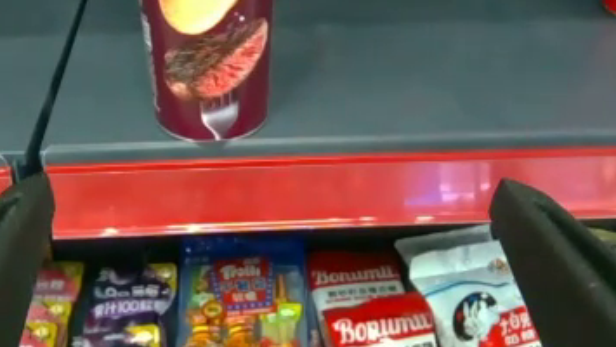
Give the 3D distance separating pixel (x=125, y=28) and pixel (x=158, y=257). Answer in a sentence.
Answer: My estimate is 15.5in.
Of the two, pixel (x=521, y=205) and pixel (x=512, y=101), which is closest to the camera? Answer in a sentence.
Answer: Pixel (x=521, y=205) is the nearer one.
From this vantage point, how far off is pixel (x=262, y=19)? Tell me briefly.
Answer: Maybe 11.0in.
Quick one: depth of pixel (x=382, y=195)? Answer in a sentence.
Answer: The depth is 12.4in.
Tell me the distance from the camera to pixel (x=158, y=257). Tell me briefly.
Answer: Close to 28.6in.
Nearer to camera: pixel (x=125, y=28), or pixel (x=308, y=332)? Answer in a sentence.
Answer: That would be pixel (x=125, y=28).
